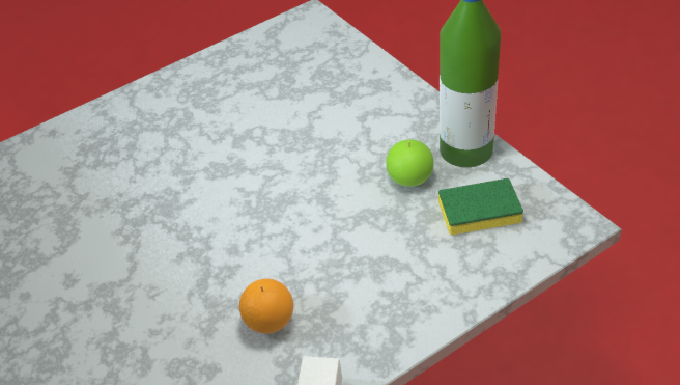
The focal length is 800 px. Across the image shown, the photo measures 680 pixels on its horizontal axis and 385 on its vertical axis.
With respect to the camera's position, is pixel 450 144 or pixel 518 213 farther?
pixel 450 144

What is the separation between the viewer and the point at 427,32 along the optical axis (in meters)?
2.898

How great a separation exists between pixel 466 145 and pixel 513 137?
49.23 inches

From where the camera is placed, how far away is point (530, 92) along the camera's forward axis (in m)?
2.620

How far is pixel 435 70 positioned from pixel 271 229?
162.0 cm

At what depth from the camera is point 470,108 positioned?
1225 millimetres

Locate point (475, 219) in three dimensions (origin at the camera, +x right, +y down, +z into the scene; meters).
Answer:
(0.201, 0.040, 1.202)

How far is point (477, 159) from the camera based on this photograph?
4.281 ft

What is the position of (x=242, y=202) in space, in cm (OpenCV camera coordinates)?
(-16.0, 1.7, 130.4)

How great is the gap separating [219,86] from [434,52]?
1.437m

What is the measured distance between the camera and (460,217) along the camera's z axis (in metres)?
1.207

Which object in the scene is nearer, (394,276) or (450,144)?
(394,276)

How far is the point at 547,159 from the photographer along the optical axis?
7.892ft

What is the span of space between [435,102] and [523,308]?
32.19 inches

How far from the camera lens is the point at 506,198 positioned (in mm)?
1225

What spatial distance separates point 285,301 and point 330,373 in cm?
12.5

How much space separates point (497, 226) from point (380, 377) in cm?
30.8

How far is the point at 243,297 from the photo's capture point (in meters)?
1.098

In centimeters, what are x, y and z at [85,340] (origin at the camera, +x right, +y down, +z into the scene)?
(-36.5, 21.3, 114.1)

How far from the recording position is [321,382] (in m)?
1.009
